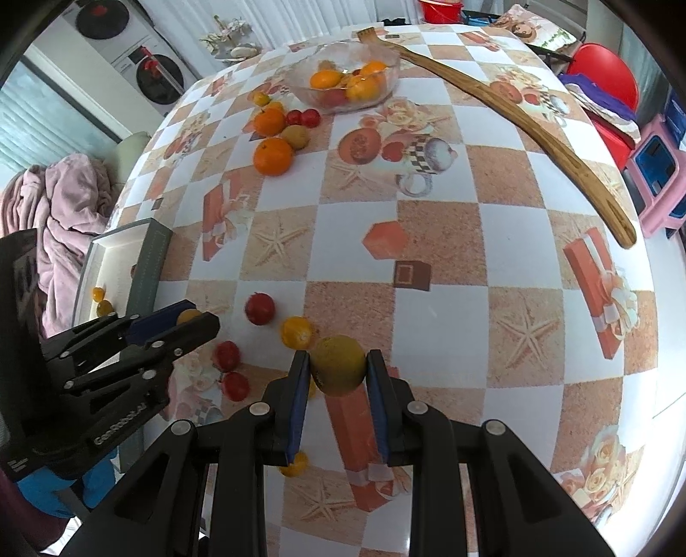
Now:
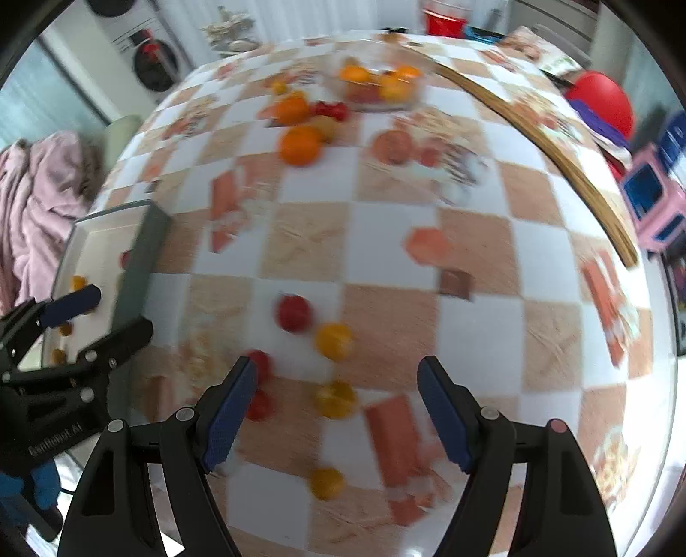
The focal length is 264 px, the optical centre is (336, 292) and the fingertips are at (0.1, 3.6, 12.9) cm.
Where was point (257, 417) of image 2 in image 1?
[233, 399]
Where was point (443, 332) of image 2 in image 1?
[399, 322]
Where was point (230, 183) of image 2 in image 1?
[218, 197]
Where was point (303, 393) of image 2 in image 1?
[271, 379]
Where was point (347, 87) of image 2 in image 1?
[316, 93]
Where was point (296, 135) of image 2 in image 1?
[264, 149]
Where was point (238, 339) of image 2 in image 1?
[223, 334]
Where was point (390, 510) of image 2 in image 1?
[352, 493]
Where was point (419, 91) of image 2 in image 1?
[387, 85]
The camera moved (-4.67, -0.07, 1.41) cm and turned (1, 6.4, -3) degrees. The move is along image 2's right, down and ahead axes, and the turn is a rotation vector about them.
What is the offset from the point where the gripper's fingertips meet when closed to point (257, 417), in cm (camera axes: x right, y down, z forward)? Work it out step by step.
Match in image 1: (233, 399)
Lens distortion: too large to triangulate
Depth by eye ~ 14.5 cm
Right of the camera ~ -4.9 cm
Down from the camera ~ 7.7 cm
Offset = (right, down, depth) - fingertips = (-4.9, 7.7, 14.5) - (0.1, 3.6, 12.9) = (-5.0, 4.1, 1.6) cm
Is that point where the fingertips would close? no
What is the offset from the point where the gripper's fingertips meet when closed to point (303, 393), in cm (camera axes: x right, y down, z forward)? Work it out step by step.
Match in image 1: (271, 379)
Lens distortion: small
Without the rotation = (271, 379) rotated by (-1, -6.4, 3) degrees = (233, 383)
Disparity in x = 233 - 303 = -70 px
Pixels from centre = 233 - 336 = -103 px
Depth = (focal length * move right - pixels from centre * move ahead) / disparity = (264 * (-4.67) - (-103) * 1.41) / (-70) = (-1232.88 - (-145.23)) / (-70) = -1087.65 / (-70) = 15.5 cm
Right of the camera ~ -2.0 cm
Down from the camera ~ 6.2 cm
Offset = (right, down, depth) - fingertips = (-2.0, 6.2, 15.5) - (0.1, 3.6, 12.9) = (-2.1, 2.6, 2.6) cm
Is that point where the fingertips would close? no
